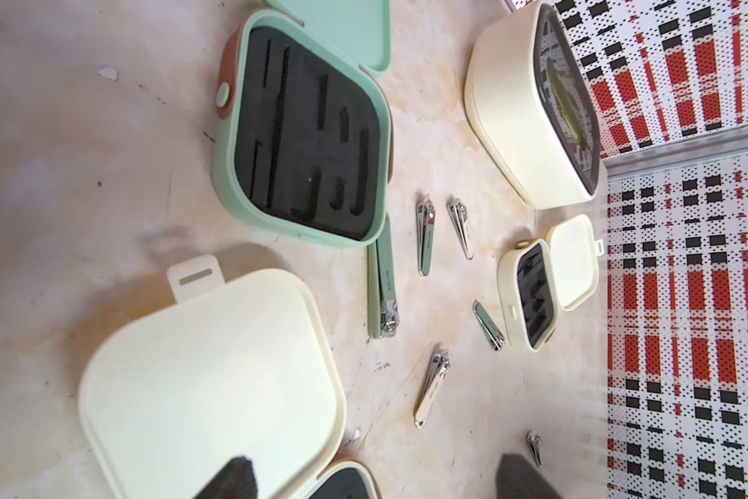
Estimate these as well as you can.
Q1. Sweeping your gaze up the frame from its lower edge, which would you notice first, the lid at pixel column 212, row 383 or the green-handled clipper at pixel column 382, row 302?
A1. the lid

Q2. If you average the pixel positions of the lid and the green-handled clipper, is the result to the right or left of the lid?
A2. right

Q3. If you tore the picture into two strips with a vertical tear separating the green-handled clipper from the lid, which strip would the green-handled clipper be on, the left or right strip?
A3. right

